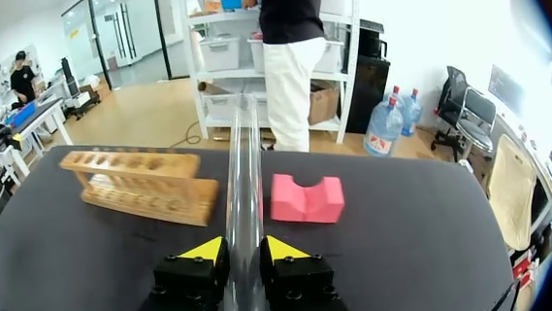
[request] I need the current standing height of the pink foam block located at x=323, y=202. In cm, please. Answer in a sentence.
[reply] As it sits, the pink foam block located at x=323, y=202 is 4.0 cm tall.
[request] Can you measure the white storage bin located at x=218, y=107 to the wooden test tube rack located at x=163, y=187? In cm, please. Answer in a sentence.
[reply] The Euclidean distance from the white storage bin located at x=218, y=107 to the wooden test tube rack located at x=163, y=187 measures 136.4 cm.
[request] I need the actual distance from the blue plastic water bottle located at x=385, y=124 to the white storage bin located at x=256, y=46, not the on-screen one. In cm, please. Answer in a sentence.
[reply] Going straight from the blue plastic water bottle located at x=385, y=124 to the white storage bin located at x=256, y=46 covers 104.1 cm.
